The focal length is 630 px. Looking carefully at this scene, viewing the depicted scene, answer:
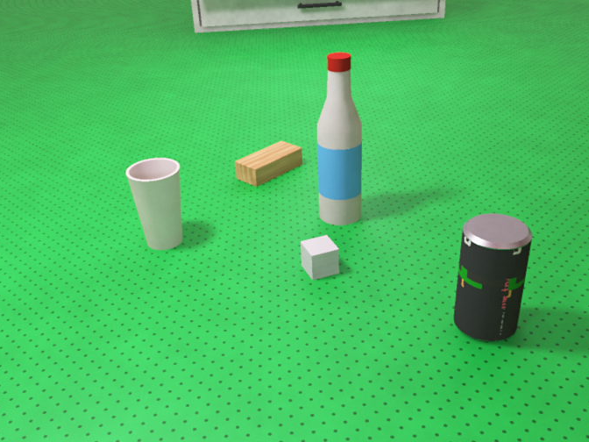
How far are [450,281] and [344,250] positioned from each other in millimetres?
144

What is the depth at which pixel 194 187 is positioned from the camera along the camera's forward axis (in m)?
1.02

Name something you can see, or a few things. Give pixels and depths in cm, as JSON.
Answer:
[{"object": "block", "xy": [268, 163], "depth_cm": 101.1}, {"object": "cup", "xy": [158, 201], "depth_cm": 81.2}, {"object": "bottle", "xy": [339, 147], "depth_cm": 83.5}, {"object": "can", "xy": [491, 276], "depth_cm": 62.7}]

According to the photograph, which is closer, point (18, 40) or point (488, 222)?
point (488, 222)

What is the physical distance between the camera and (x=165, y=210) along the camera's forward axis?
2.699ft

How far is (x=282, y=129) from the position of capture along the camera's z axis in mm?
1216

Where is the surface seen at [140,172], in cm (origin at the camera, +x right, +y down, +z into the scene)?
(-20.7, -6.5, 84.7)

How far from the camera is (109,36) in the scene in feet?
6.40

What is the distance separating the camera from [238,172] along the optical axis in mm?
1026

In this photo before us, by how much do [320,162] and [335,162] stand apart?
2.6 centimetres

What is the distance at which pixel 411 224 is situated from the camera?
34.95 inches

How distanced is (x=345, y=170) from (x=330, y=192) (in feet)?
0.13

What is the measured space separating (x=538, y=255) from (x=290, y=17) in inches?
52.16

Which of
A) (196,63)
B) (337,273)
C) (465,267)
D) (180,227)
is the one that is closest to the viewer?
(465,267)

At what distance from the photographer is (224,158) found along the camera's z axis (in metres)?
1.11

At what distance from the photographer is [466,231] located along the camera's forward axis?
635mm

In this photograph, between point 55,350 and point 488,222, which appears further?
point 55,350

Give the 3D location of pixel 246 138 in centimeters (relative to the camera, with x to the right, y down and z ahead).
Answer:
(-8.9, -15.5, 118.6)
